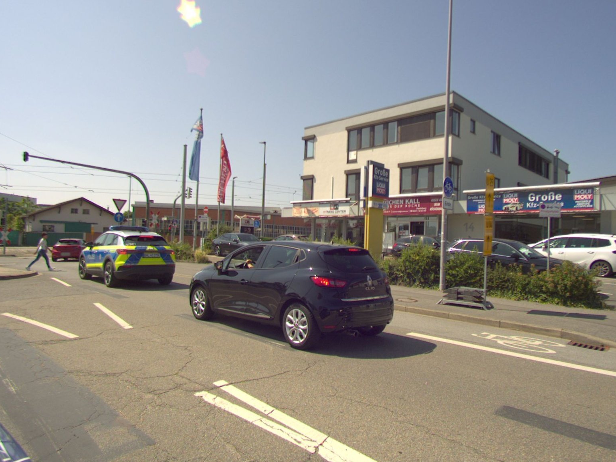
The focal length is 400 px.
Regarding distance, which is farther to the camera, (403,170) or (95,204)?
(95,204)

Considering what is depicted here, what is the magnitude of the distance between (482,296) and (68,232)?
68.3 meters

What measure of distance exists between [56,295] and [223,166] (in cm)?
1835

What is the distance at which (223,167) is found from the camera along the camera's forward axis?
27.1 metres

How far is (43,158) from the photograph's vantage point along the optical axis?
2668 centimetres

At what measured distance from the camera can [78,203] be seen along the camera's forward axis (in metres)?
64.0

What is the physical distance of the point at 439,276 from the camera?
11.7 m

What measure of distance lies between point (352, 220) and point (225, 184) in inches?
456

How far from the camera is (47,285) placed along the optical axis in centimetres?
1165

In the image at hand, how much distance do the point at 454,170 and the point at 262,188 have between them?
47.7 ft

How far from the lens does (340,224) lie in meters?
37.3

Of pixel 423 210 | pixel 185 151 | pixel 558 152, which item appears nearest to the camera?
pixel 423 210

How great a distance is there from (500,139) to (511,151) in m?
2.34

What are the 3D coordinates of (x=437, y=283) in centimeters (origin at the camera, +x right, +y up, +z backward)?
(378, -150, -1172)

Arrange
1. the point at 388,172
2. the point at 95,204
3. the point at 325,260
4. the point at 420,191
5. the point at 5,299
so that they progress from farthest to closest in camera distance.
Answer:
the point at 95,204
the point at 420,191
the point at 388,172
the point at 5,299
the point at 325,260

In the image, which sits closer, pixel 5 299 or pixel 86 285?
pixel 5 299

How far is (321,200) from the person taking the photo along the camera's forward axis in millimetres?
34000

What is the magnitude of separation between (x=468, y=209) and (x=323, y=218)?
41.8 ft

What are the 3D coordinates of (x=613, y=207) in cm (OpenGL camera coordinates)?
(1418, 107, -1861)

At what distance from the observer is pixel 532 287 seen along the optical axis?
33.7 ft

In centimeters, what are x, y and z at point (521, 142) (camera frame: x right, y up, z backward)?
(1898, 769, -3550)

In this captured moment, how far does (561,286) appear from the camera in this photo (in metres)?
9.64

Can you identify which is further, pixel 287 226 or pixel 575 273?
pixel 287 226
